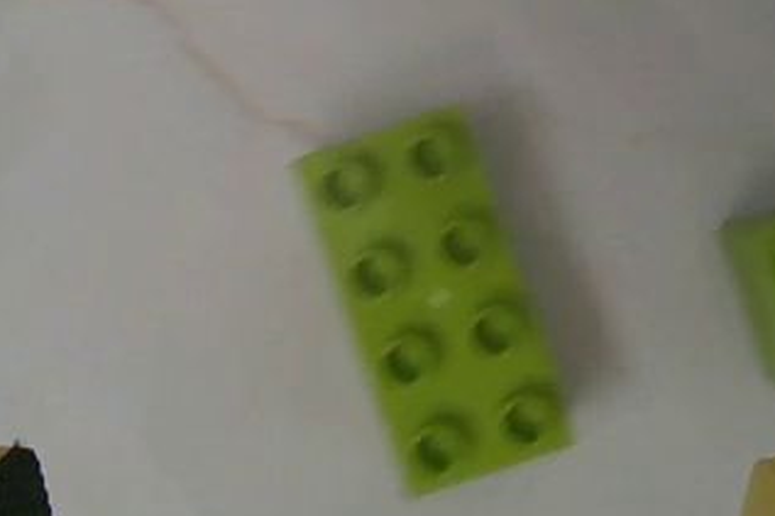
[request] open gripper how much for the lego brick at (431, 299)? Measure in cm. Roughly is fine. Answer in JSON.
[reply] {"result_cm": 3}
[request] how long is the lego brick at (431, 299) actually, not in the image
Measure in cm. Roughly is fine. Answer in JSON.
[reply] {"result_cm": 6}
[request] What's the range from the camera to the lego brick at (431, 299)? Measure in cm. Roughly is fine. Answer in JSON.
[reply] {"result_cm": 17}
